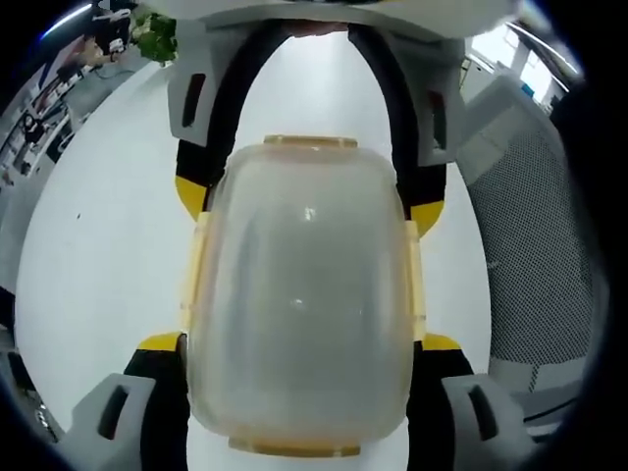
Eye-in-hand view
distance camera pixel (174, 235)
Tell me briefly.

0.176 m, roughly.

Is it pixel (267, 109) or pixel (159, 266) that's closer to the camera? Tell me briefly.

Pixel (159, 266), it seems.

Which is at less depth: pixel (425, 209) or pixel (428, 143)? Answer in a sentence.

It's pixel (428, 143).

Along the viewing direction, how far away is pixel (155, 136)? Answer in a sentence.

Its depth is about 0.245 m.

